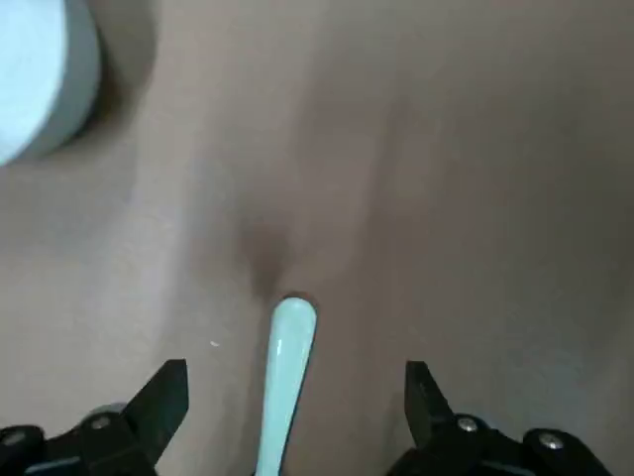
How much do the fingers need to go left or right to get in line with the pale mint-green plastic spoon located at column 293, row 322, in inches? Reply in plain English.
About 0.2 inches left.
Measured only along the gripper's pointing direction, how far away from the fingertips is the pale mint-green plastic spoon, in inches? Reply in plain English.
1.8 inches forward.
